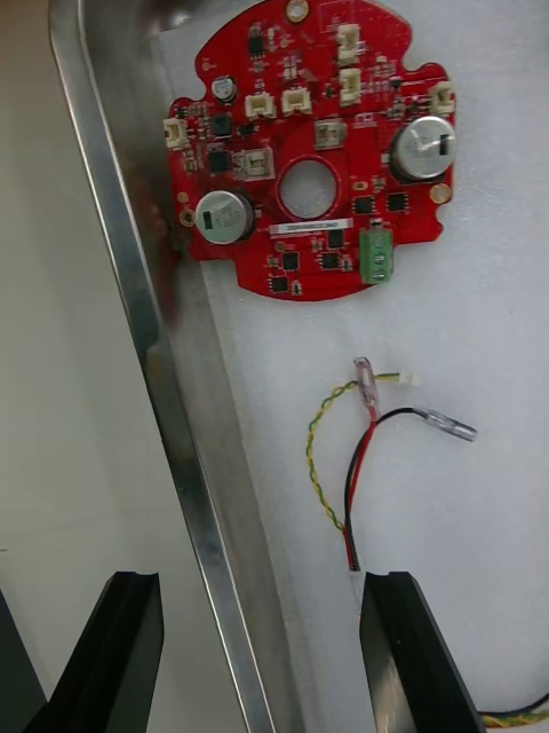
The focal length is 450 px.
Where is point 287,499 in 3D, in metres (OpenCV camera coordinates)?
(0.009, 0.053, 0.178)

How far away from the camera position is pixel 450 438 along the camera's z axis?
0.539 feet

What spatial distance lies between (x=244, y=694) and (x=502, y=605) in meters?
0.105

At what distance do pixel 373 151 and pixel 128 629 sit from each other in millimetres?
143

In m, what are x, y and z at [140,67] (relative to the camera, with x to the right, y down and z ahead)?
(-0.041, -0.099, 0.148)

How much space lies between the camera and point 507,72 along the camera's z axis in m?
0.138

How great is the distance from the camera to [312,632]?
7.41 inches

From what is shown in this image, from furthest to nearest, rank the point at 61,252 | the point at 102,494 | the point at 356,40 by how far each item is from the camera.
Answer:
the point at 102,494 → the point at 61,252 → the point at 356,40

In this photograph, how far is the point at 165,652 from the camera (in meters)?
0.207

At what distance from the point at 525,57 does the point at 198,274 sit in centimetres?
12.3

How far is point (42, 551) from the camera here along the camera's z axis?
208mm

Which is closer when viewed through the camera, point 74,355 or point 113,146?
point 113,146

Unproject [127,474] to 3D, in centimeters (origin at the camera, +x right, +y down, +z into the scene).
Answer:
(-5.8, 4.6, 19.2)

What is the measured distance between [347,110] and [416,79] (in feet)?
0.071

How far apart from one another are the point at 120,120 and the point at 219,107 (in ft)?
0.101

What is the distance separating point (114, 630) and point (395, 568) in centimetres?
12.5

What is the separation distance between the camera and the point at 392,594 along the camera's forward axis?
0.093m

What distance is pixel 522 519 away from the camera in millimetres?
166

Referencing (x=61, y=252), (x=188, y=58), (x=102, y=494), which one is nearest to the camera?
(x=188, y=58)

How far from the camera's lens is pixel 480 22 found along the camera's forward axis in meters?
0.136

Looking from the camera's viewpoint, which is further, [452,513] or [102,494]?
[102,494]

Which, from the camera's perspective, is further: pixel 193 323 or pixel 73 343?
pixel 73 343

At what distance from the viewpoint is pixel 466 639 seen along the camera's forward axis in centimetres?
17.9
